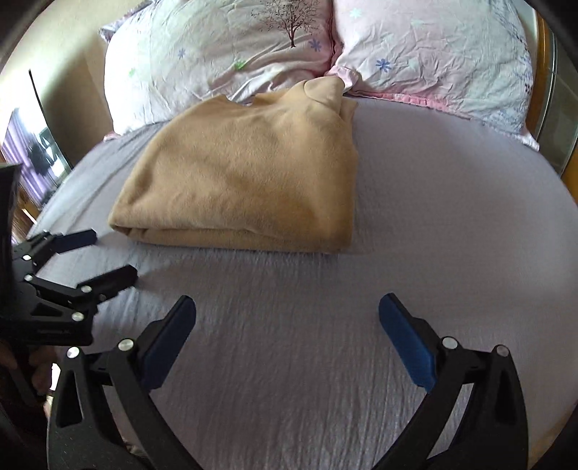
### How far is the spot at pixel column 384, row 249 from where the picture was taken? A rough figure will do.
0.15 m

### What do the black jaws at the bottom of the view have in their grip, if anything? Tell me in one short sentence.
The jaws are open and aren't holding anything.

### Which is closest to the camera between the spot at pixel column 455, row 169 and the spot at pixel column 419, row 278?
The spot at pixel column 419, row 278

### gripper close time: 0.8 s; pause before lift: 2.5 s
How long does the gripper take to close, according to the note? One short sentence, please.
The gripper takes 0.8 s to close.

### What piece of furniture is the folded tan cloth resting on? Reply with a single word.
Bed

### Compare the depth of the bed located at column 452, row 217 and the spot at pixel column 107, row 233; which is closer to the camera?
The bed located at column 452, row 217

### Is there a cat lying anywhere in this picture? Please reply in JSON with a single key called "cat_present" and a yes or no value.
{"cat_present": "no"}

